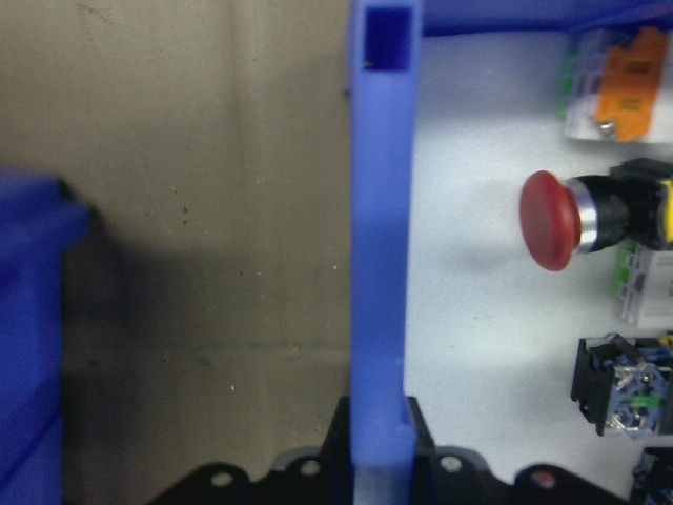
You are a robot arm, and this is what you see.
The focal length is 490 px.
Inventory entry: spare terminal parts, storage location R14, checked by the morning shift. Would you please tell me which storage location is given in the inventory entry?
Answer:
The storage location given is R14.
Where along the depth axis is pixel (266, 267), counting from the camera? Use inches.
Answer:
9.5
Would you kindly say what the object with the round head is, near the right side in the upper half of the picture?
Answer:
A red mushroom-head push-button
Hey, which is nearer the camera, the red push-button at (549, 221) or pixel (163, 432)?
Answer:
red push-button at (549, 221)
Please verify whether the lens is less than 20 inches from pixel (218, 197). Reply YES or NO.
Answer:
YES
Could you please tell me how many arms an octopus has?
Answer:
Eight arms
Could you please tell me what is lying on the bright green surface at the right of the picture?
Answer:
The surface at the right is actually whitish rather than bright green, and several electrical-looking components are lying on it.
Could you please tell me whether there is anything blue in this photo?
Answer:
Yes, there are blue plastic parts in view.
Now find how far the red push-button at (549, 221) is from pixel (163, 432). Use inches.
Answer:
9.0
